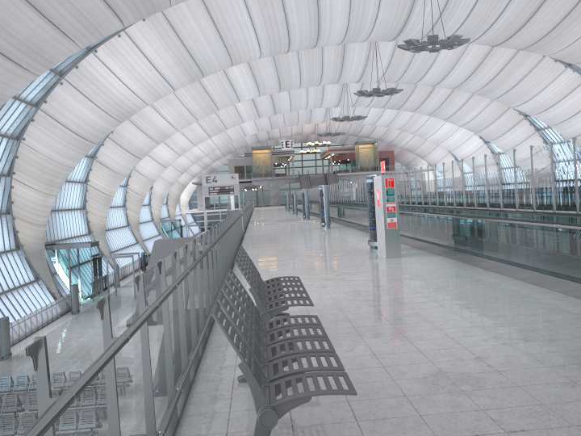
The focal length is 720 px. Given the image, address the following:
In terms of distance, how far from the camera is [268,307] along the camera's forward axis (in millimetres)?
6883

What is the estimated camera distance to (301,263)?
1565 centimetres

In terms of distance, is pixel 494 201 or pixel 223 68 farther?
pixel 223 68

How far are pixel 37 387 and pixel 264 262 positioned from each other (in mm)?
14102

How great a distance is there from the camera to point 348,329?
7789 millimetres

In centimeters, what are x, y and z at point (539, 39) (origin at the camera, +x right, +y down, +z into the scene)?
(1665, -1195, 4666)

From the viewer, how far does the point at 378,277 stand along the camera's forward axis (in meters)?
12.2

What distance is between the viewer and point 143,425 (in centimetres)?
419

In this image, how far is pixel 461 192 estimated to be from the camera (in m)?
19.2

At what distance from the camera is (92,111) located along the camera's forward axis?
43.6 m

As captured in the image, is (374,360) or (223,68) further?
(223,68)

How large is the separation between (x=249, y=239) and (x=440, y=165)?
822 cm

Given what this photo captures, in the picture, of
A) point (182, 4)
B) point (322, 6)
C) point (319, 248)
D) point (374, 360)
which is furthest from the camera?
point (322, 6)

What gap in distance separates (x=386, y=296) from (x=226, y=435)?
5657 millimetres

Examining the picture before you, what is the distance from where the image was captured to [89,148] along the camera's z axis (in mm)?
47057

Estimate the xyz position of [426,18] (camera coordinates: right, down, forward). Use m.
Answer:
(8.63, -12.67, 44.59)

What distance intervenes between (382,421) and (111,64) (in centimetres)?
3962

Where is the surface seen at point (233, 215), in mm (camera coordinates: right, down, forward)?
(-1625, -86, 20702)

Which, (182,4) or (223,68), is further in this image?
(223,68)

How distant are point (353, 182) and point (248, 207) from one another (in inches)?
501

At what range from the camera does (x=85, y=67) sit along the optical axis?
40.7 metres

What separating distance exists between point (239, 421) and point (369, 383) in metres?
1.18

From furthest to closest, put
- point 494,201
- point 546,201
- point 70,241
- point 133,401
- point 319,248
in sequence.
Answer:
point 70,241 → point 319,248 → point 494,201 → point 546,201 → point 133,401
